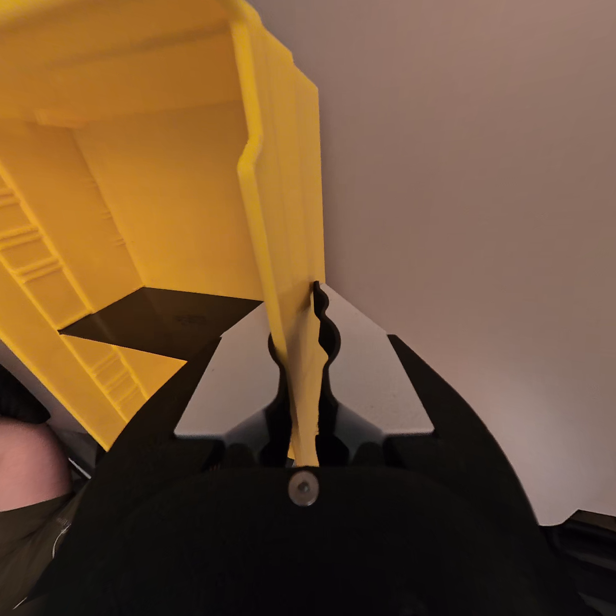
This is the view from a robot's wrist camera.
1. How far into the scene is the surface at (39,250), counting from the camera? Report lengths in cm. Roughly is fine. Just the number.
18
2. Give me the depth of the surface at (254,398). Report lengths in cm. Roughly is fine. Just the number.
7
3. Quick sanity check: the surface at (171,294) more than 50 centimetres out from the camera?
no
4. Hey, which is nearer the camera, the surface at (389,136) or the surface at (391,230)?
surface at (389,136)
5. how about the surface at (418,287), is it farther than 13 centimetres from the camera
yes
